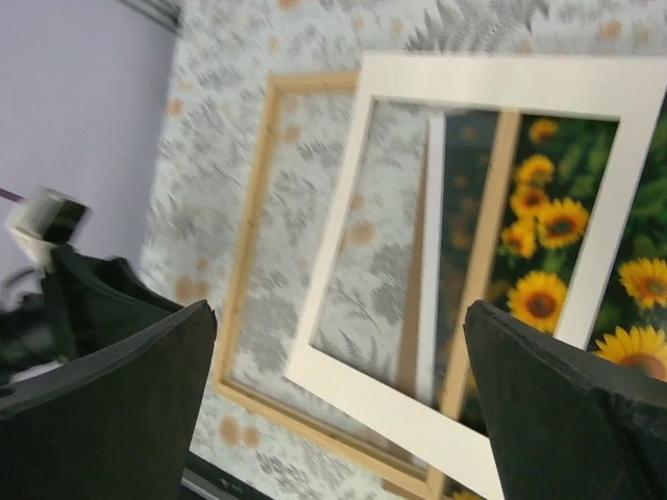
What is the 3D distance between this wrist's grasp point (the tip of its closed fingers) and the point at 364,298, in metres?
0.37

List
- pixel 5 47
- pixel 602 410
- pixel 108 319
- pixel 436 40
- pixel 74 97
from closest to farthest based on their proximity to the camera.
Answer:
pixel 602 410 < pixel 108 319 < pixel 436 40 < pixel 5 47 < pixel 74 97

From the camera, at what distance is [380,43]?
0.54 meters

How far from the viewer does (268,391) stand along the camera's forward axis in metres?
0.58

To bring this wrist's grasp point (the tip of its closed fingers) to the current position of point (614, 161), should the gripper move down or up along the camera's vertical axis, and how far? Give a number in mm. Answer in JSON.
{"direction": "up", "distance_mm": 98}

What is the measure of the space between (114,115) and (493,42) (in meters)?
0.60

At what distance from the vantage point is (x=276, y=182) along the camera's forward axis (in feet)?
2.00

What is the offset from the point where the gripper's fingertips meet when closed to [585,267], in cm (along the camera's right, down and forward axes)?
(22.3, -0.5, 24.8)

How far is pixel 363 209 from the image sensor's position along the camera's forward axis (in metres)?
0.53

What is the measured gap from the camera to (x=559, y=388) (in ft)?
0.28

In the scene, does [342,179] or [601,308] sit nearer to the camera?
[601,308]

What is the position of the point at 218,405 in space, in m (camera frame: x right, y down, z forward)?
(-0.162, 0.219, 0.631)

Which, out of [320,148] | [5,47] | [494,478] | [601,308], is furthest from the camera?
[5,47]

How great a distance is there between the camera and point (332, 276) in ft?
1.79

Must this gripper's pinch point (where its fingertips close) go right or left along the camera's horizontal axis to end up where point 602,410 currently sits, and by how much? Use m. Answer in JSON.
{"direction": "right", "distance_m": 0.041}

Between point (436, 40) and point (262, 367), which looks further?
point (262, 367)

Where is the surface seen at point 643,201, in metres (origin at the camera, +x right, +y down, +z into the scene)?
(0.265, -0.041, 0.377)

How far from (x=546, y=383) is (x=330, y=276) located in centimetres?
46.0

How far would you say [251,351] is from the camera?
606mm

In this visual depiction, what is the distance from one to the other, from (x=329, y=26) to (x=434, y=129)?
0.711 ft

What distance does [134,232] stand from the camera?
0.81 meters

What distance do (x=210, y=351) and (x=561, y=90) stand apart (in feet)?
1.37

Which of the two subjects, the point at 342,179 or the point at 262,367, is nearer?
the point at 342,179

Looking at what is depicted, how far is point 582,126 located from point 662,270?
144mm

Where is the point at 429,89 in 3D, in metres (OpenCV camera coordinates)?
(0.106, -0.178, 0.496)

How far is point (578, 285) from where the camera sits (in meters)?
0.40

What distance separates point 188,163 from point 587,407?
2.345ft
